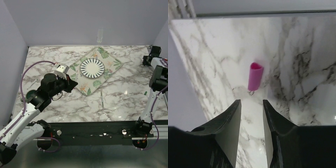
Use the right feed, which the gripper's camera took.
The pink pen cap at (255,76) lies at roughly 14.1 cm from the camera.
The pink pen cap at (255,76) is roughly 1.3 cm across.
